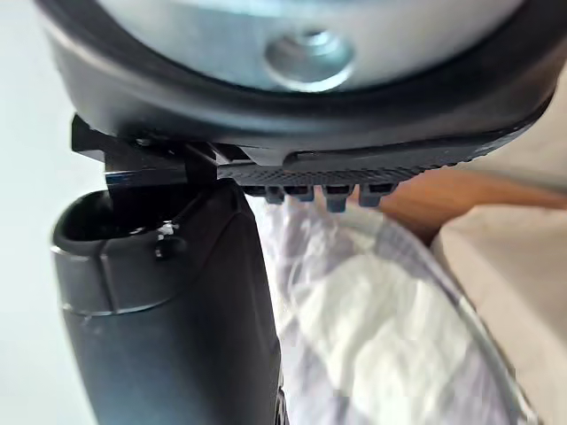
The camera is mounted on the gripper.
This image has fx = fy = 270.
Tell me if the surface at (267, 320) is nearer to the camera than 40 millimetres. no
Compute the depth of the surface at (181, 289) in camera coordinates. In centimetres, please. Estimated at 5.1 centimetres.
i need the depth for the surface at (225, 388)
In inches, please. Roughly 2.4 inches.
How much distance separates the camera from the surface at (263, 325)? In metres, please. Roughly 0.075 metres.
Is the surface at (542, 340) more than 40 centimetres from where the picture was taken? no
